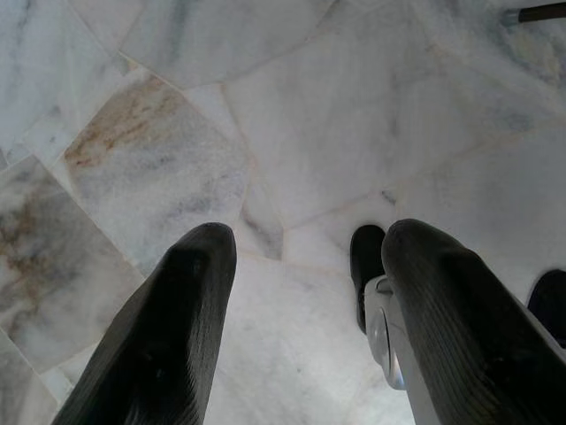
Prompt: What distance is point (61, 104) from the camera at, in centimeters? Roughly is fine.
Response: Around 78 centimeters.

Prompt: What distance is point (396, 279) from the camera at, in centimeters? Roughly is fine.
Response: Around 9 centimeters.

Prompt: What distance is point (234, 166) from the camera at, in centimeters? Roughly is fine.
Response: Around 71 centimeters.

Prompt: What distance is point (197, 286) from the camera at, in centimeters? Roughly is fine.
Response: Around 7 centimeters.

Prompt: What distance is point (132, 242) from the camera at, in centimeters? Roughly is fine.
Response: Around 74 centimeters.

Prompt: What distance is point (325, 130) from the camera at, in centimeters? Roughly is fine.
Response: Around 68 centimeters.

